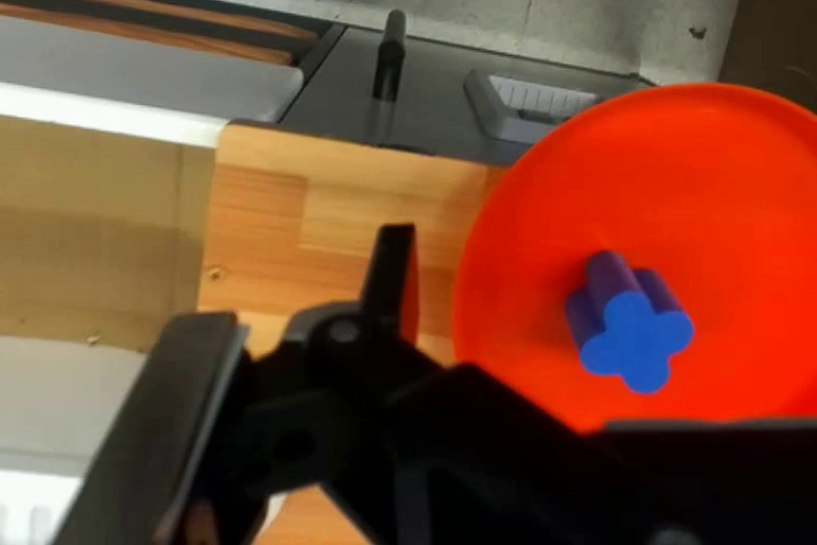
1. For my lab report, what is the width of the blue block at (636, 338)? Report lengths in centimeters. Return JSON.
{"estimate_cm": 5.0}
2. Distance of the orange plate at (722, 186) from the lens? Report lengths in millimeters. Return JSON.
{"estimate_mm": 321}
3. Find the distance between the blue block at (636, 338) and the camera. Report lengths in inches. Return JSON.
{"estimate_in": 11.4}
